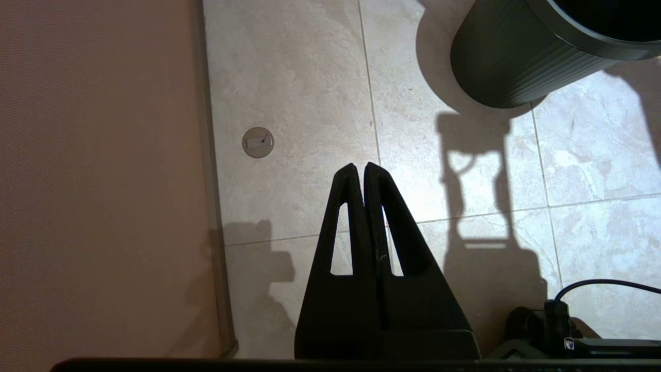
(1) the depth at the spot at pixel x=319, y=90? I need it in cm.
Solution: 63.4 centimeters
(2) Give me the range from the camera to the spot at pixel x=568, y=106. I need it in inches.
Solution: 24.8 inches
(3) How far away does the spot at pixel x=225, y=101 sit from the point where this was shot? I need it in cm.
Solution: 63.2 centimeters
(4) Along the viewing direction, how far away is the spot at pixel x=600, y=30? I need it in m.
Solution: 0.521 meters
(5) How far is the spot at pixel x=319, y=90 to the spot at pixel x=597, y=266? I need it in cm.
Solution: 61.4 centimeters
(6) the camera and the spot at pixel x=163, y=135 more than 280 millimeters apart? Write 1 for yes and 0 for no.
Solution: 1
